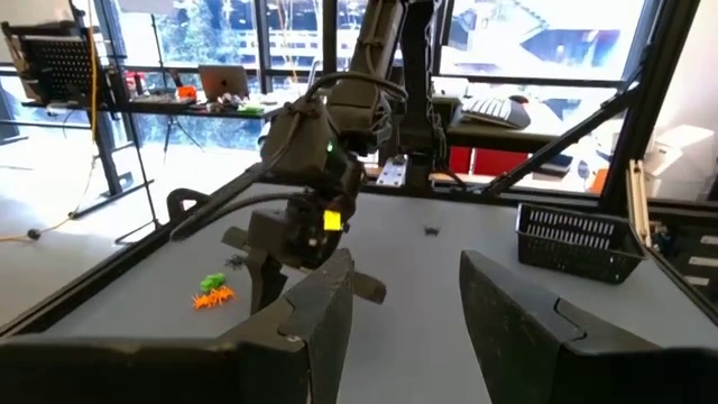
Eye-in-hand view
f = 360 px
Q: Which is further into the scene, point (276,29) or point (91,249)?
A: point (276,29)
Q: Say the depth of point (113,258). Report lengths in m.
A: 0.474 metres
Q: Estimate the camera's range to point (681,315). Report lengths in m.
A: 0.425 metres
